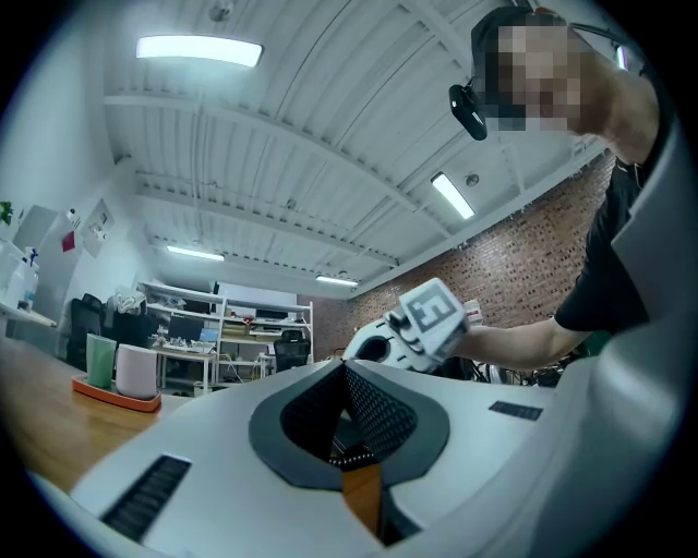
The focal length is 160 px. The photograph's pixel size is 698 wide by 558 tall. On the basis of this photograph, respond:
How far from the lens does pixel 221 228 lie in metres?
2.660

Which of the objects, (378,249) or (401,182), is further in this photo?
(378,249)

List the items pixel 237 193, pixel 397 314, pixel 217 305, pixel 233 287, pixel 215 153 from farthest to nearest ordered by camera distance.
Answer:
1. pixel 233 287
2. pixel 217 305
3. pixel 237 193
4. pixel 215 153
5. pixel 397 314

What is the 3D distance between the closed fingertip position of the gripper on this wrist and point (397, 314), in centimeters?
12.3

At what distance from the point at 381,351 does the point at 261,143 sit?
2331mm

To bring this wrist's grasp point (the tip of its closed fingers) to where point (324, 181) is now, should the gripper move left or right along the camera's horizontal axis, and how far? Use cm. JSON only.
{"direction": "left", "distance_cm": 33.3}

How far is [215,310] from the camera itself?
3237 millimetres

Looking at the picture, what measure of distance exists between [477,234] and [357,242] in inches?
104.40

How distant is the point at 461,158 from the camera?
1.748m

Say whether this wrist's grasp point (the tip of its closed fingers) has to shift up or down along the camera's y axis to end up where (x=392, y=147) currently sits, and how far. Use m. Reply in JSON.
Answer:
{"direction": "up", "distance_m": 1.678}

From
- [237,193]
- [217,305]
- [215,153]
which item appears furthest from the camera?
[217,305]

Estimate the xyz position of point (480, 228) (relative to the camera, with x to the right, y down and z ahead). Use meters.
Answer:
(2.801, -1.047, 2.849)

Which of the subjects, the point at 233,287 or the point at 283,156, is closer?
the point at 283,156

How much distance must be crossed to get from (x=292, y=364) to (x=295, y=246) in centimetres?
241.9

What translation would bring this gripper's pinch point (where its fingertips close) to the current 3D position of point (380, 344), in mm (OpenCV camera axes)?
(41, 48, 125)

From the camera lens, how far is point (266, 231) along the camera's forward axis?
116.07 inches

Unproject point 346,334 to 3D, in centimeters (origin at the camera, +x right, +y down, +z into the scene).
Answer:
(-4.5, 177.4, 501.1)

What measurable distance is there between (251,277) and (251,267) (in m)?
0.427

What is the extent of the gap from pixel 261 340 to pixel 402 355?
3500 millimetres

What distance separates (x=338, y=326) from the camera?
206.98 inches

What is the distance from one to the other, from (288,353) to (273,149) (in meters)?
2.595

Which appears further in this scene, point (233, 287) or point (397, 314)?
point (233, 287)

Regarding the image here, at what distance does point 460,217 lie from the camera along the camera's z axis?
2897mm

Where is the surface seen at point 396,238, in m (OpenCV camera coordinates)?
(1.079, -0.880, 3.507)

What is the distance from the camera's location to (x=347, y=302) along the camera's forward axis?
209.19 inches

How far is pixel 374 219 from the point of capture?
2920mm

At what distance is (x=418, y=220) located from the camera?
2977 mm
